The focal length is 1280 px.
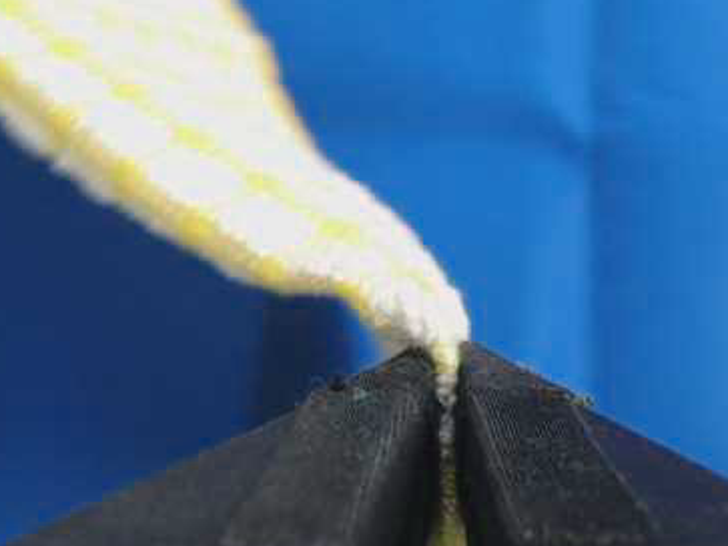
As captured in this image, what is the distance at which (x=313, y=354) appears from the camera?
288 mm

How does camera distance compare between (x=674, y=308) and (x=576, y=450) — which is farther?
(x=674, y=308)

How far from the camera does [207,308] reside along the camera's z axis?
290mm

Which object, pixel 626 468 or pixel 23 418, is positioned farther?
pixel 23 418

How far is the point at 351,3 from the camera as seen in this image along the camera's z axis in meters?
0.321

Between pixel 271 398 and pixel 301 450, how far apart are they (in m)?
0.170

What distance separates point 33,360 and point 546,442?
0.187 meters

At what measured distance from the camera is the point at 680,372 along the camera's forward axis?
0.300 metres

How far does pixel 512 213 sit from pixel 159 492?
0.694ft

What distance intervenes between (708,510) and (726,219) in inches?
8.98

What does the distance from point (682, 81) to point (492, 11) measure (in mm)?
52

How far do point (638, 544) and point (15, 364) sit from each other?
213mm

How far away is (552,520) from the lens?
98 mm

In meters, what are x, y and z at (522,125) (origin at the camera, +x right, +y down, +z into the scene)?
(0.039, -0.036, 0.315)

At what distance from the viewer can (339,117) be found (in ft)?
1.017

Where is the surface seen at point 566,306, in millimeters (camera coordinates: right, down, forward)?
(48, 8, 300)

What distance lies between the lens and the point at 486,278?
300 millimetres

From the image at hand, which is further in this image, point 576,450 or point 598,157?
point 598,157

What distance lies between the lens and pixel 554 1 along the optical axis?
1.077ft

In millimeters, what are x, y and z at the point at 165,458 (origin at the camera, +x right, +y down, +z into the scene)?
(-43, 40, 278)

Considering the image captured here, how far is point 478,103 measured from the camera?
1.035 feet
